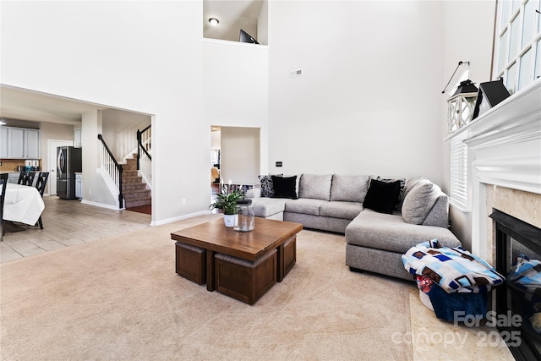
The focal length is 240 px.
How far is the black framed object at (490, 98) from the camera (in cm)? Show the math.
Edges: (471, 119), (510, 94)
Actual span ≈ 28.4 cm
Span in the image = sqrt((510 - 471)^2 + (119 - 94)^2) = 46 px
Depth = focal length * actual span / span in the image = 240 * 28.4 / 46 = 148.2 cm
